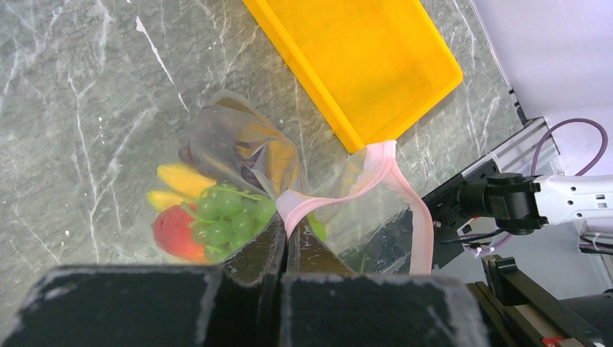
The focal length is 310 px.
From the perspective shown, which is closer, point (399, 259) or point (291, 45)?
point (291, 45)

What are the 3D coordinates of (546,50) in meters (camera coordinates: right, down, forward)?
(0.475, -0.245, 0.607)

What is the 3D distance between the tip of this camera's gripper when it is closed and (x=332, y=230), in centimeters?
34.6

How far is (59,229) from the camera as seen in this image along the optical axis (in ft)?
1.204

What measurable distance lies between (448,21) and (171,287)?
2.349ft

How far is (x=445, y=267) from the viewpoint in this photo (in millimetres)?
552

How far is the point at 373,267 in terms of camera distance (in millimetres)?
502

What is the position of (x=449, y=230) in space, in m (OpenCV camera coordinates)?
(0.256, 0.098, 0.555)

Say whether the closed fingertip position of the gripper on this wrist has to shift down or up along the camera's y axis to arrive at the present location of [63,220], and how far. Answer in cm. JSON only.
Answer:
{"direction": "down", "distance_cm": 3.7}

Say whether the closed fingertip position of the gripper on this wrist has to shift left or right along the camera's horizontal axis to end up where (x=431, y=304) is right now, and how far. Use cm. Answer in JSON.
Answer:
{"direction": "right", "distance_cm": 1.9}

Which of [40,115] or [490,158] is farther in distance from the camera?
[490,158]

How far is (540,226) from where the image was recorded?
16.85 inches

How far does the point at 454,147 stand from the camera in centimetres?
58.4

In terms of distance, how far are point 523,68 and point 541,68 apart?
1.23 inches

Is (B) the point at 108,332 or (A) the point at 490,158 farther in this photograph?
(A) the point at 490,158

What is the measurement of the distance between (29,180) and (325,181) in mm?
377

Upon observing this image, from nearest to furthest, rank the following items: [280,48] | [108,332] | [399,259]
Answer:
[108,332], [280,48], [399,259]

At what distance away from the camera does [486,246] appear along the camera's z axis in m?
0.582

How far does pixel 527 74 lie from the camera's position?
2.148 ft

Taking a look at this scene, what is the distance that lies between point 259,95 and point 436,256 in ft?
1.329

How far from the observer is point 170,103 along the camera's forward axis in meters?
0.420

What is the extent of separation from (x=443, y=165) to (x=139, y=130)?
0.500 metres

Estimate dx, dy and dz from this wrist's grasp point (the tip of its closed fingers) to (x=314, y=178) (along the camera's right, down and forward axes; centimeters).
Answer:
(1.9, -1.3, 33.3)

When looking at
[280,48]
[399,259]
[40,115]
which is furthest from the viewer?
[399,259]

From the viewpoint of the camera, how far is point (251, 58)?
0.464m

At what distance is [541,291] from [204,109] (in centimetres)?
40.7

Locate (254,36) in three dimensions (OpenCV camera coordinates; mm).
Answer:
(-78, -209, 467)
